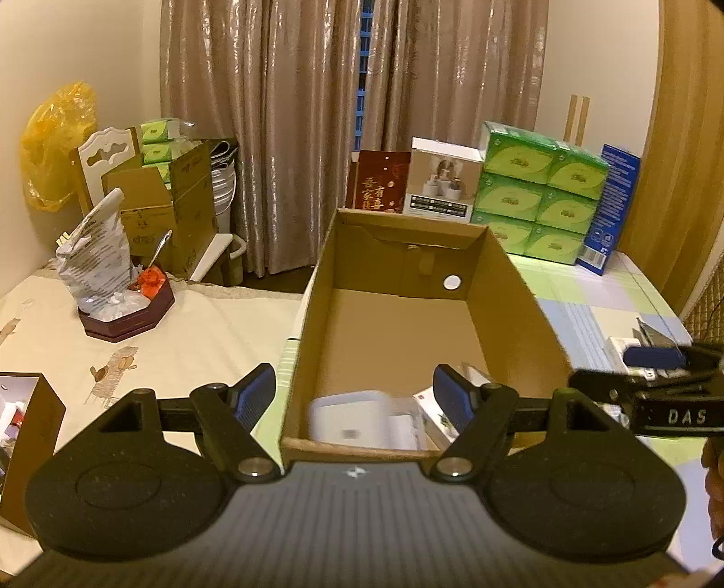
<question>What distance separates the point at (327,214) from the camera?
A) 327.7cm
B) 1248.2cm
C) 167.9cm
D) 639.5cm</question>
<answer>C) 167.9cm</answer>
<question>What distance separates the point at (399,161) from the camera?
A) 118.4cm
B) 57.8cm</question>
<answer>B) 57.8cm</answer>
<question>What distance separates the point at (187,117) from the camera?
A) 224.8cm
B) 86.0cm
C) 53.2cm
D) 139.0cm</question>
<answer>D) 139.0cm</answer>
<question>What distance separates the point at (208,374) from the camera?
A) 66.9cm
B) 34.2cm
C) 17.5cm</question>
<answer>A) 66.9cm</answer>
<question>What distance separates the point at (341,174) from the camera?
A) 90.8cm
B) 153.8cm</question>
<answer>B) 153.8cm</answer>
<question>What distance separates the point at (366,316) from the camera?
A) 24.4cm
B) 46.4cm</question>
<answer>B) 46.4cm</answer>
